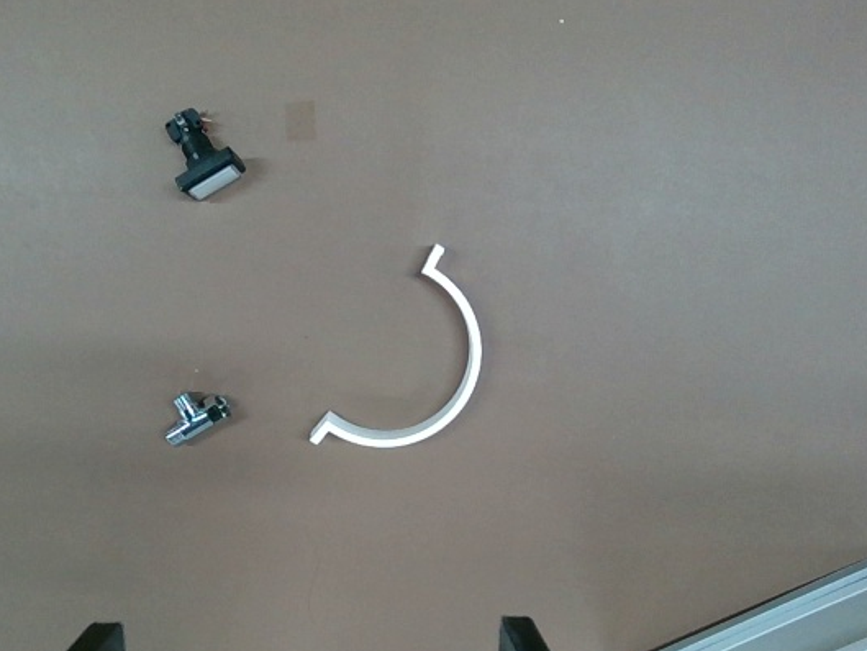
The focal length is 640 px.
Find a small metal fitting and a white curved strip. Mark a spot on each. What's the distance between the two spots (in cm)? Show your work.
Small metal fitting: pixel (199, 412), depth: about 53.8 cm
White curved strip: pixel (335, 423), depth: about 53.9 cm
Gap across the image: about 11.5 cm
Depth gap = 53.9 - 53.8 = 0.1 cm
Straight-line distance = sqrt(gap across the image^2 + depth gap^2) = sqrt(11.5^2 + 0.1^2) = 11.5 cm
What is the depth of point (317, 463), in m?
0.56
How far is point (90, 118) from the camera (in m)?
0.51
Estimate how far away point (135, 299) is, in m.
0.54
